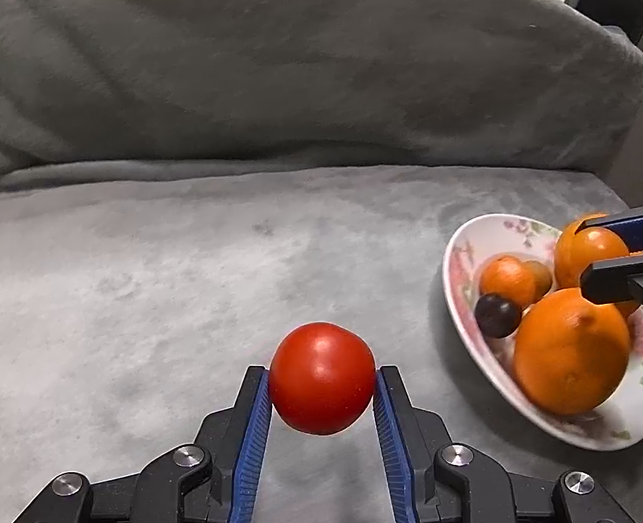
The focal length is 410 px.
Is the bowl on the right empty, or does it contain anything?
The bowl is not empty; it contains several pieces of fruit.
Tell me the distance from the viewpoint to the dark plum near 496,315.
20.3 centimeters
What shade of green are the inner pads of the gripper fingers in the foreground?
They are blue, not green.
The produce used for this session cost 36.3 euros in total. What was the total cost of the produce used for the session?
The produce cost 36.3 euros in total.
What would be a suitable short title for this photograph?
Gripper Holding a Red Tomato
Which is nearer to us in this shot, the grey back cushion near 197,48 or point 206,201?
the grey back cushion near 197,48
